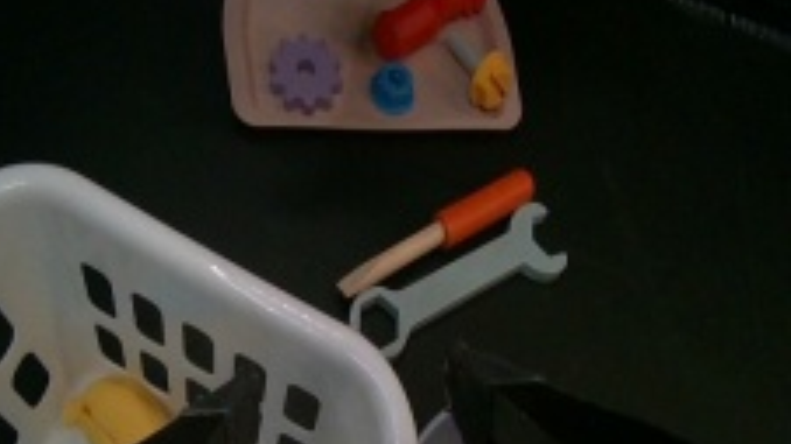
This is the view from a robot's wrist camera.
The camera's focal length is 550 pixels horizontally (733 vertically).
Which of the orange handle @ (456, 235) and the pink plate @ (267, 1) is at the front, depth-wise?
The orange handle sits closer.
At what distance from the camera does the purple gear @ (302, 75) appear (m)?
0.368 metres from the camera.
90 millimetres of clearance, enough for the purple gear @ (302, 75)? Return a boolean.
True
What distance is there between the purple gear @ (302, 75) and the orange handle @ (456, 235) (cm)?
~13.3 centimetres
